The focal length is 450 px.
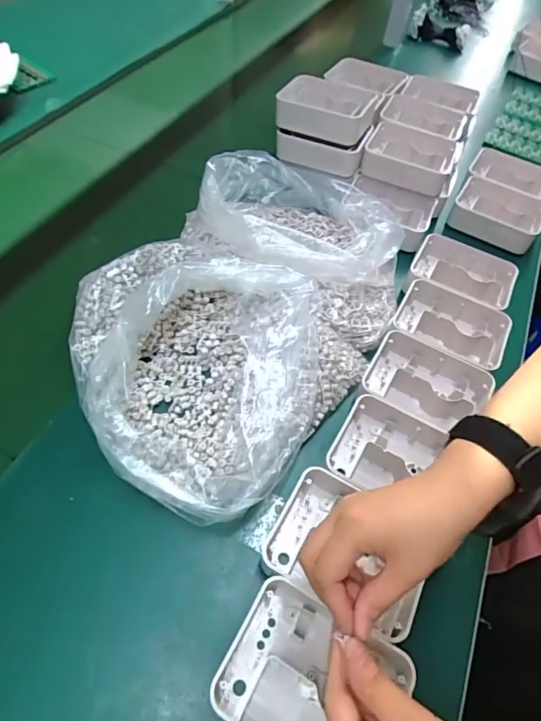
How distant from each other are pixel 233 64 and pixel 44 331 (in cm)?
101.5

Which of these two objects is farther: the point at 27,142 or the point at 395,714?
the point at 27,142

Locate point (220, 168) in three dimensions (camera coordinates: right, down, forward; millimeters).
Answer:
(-65, -249, 579)

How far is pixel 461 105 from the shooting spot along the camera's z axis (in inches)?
29.35

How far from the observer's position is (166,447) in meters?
0.419

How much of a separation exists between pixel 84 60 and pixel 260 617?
1.254 m

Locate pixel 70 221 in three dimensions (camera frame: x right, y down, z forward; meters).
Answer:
(-0.273, -0.190, 0.610)

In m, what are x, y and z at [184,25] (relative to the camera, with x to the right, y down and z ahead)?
(-0.206, -0.804, 1.069)

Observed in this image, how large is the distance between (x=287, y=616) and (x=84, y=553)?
0.185m

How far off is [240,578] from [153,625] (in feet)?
0.259

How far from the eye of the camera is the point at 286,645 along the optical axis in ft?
1.180

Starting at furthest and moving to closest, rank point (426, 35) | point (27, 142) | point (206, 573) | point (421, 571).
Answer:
point (426, 35) > point (27, 142) > point (206, 573) > point (421, 571)

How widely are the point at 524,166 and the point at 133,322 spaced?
688mm

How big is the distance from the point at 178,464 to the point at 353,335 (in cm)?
24.6

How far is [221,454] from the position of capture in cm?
42.0

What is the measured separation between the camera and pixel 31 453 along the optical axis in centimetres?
42.4

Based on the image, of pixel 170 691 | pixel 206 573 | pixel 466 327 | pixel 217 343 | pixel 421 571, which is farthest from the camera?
pixel 466 327

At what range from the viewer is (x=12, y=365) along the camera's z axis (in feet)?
2.057

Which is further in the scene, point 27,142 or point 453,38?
point 453,38

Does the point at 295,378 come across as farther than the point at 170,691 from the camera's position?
Yes

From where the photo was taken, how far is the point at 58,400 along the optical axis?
67.7 cm

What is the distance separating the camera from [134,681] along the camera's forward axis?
34.1cm

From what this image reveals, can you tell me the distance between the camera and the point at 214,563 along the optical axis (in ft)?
1.307
